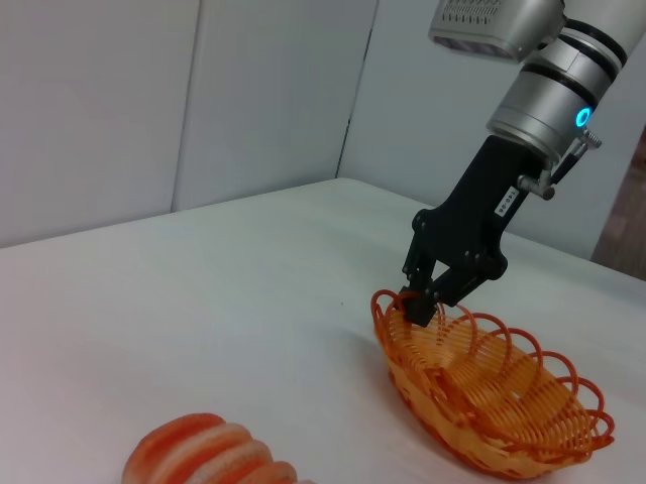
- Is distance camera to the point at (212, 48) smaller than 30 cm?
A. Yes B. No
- B
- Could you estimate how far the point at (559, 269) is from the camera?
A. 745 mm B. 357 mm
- A
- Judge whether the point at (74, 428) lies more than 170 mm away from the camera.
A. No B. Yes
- B
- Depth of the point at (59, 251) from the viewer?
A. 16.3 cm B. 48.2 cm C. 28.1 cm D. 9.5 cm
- B
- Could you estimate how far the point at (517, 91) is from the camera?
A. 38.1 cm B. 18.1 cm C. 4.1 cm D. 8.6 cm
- A
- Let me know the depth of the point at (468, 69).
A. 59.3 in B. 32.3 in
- B
